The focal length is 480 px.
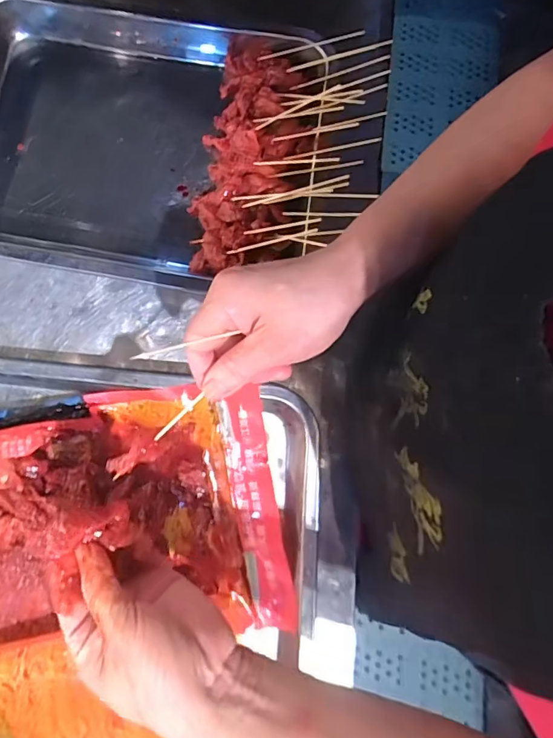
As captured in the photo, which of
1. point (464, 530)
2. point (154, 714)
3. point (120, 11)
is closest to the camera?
point (464, 530)

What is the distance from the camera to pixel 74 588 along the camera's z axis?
317 mm

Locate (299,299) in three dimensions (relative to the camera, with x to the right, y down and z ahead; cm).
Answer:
(0.9, -4.2, 27.7)

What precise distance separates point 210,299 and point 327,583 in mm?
277

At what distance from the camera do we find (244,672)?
31.4 cm

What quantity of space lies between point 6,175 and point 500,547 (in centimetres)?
44.9

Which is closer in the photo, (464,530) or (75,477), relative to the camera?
(464,530)

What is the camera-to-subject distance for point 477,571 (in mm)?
249

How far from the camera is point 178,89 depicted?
0.427 meters

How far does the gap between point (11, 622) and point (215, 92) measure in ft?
1.594

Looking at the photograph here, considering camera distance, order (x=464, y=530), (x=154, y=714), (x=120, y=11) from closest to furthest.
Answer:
(x=464, y=530), (x=154, y=714), (x=120, y=11)

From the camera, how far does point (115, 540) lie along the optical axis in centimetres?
32.3

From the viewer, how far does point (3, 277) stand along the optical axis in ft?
1.307

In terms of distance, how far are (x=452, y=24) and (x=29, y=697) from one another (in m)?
1.508

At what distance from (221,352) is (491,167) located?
0.190 metres

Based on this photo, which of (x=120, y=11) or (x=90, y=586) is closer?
(x=90, y=586)

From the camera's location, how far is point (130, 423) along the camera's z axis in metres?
0.422

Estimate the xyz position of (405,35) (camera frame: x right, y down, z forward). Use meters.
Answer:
(0.324, -0.851, 1.157)

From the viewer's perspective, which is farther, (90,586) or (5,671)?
(5,671)

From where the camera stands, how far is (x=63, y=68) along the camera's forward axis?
0.400 m

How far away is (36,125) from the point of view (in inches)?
15.69

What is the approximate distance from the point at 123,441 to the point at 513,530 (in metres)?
0.296

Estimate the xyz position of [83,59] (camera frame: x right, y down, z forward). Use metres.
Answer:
(-0.192, -0.307, 0.400)
